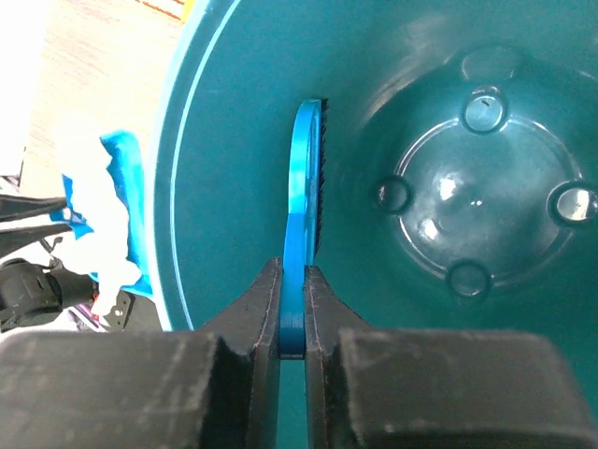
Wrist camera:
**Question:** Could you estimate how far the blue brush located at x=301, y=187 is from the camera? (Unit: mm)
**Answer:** Roughly 142 mm from the viewpoint.

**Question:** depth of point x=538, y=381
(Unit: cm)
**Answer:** About 3.2 cm.

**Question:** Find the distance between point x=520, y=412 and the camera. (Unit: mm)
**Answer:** That's 30 mm.

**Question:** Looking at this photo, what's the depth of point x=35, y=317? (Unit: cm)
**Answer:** Depth: 50.2 cm.

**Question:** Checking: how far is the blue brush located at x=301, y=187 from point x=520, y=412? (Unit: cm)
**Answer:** approx 11.7 cm

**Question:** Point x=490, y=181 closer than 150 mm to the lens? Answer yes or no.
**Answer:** no

